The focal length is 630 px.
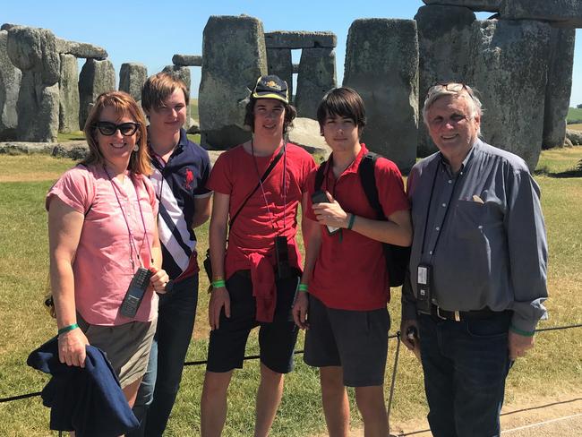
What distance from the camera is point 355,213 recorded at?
2604 millimetres

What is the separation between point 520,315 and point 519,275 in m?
0.14

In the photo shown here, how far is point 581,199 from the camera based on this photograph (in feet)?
31.1

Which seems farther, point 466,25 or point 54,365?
point 466,25

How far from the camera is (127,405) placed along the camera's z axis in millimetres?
2189

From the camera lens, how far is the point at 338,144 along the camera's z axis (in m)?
2.60

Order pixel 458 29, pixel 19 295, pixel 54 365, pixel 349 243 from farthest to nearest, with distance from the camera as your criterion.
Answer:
1. pixel 458 29
2. pixel 19 295
3. pixel 349 243
4. pixel 54 365

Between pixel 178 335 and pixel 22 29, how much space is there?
13.9 metres

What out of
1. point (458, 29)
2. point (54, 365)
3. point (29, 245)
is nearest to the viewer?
point (54, 365)

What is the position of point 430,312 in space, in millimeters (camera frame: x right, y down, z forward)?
(517, 348, 2342)

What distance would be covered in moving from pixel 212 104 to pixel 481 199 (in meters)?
11.0

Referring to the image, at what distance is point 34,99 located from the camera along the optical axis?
15.1 meters

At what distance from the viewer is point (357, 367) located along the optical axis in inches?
102

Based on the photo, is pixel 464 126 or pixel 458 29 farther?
pixel 458 29

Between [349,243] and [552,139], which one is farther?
[552,139]

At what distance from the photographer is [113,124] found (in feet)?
7.50

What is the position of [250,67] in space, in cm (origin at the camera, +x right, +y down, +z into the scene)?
(-80, -297, 1242)

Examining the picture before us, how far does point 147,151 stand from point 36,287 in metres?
3.34

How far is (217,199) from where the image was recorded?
2830mm

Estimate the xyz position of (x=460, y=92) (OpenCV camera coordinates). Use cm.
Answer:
(62, -46, 229)

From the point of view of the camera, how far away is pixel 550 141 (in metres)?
17.5

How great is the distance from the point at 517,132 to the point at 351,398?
8.62 meters

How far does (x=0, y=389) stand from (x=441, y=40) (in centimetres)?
1382
